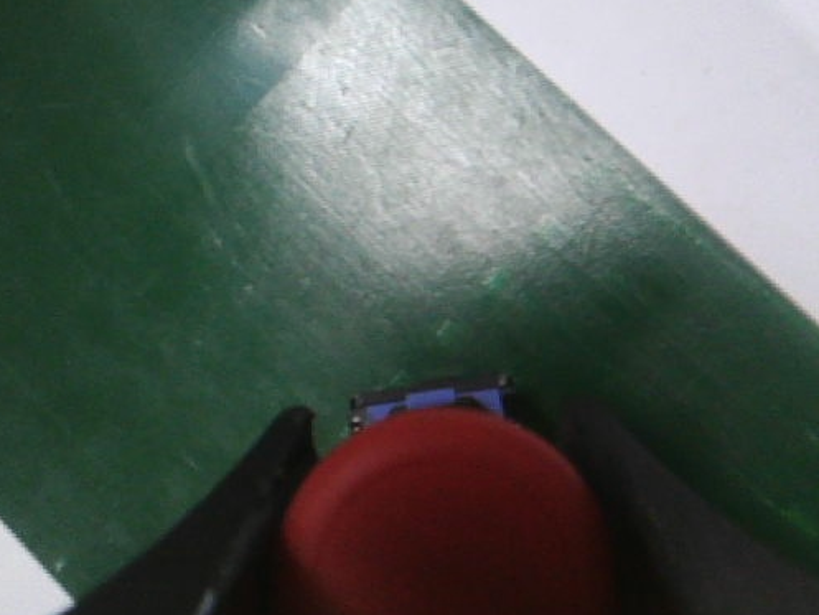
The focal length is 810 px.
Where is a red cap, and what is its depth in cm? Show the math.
Pixel: (453, 530)
Edges: (282, 533), (605, 533)
Apparent size = 605 - 282 = 323 px
True size ~ 3.4 cm
Depth = focal length * true size / apparent size = 810 * 3.4 / 323 = 8.5 cm
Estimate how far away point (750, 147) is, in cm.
22.8
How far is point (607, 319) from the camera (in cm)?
15.9
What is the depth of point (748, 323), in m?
0.156
